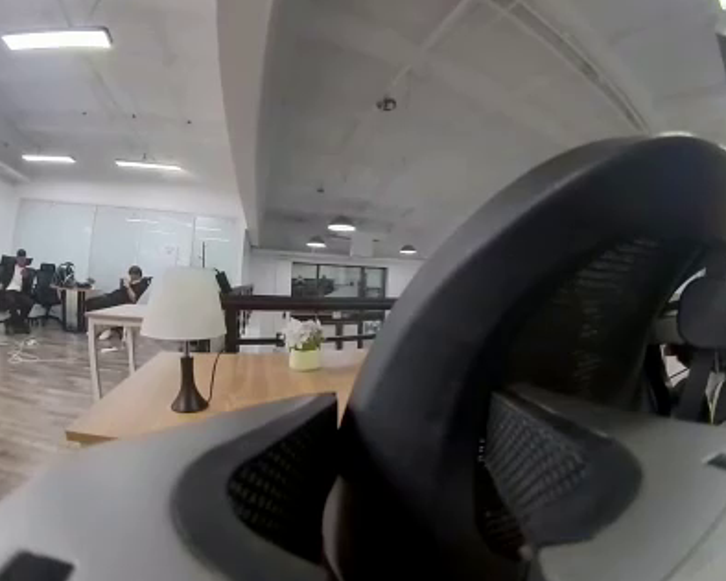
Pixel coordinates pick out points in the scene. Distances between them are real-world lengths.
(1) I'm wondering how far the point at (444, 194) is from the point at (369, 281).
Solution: Looks like 221.2 centimeters.
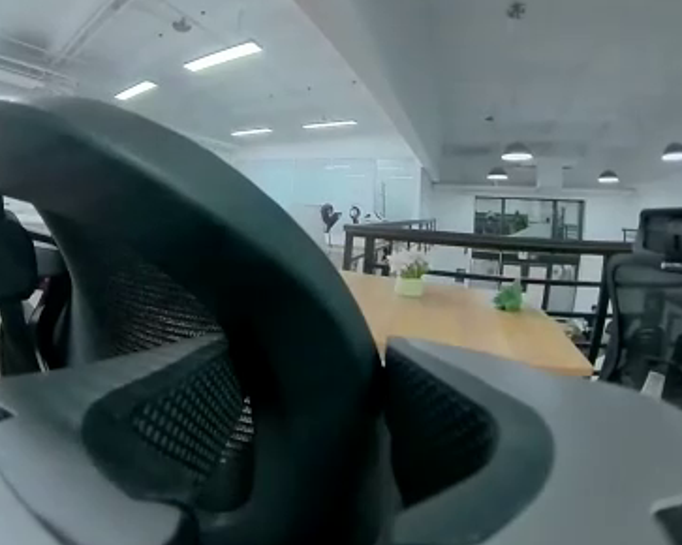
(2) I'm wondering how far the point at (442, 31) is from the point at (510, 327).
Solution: Looks like 310.5 centimeters.
